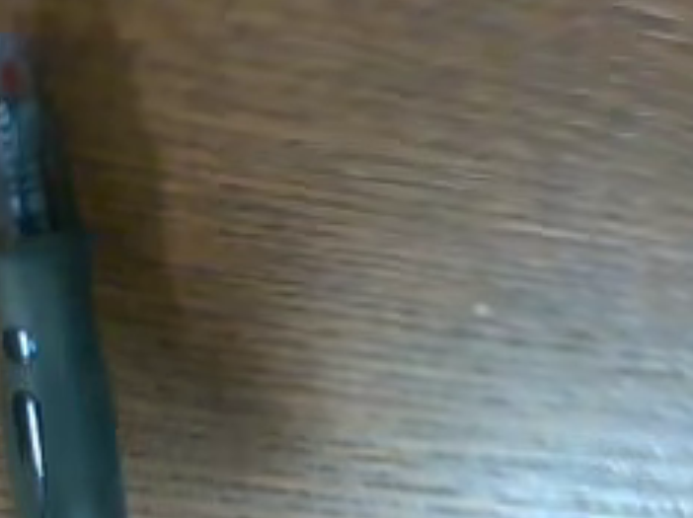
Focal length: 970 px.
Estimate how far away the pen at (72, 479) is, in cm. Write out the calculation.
True size ≈ 1.1 cm
Endpoints: (15, 487), (124, 473)
Size in pixels = sqrt((124 - 15)^2 + (487 - 473)^2) = 110 px
Depth = focal length * true size / size in pixels = 970 * 1.1 / 110 = 9.7 cm
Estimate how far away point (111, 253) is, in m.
0.097
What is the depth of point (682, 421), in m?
0.111
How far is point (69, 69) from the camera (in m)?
0.089
